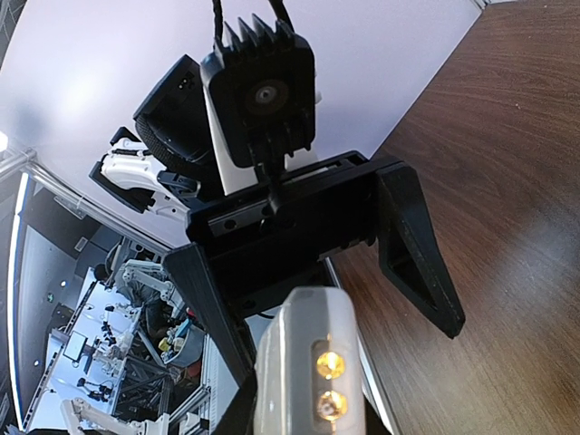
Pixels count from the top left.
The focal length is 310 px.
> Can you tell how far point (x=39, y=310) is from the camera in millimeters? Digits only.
3134
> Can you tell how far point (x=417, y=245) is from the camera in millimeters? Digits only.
121
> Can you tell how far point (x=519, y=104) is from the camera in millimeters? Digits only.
351
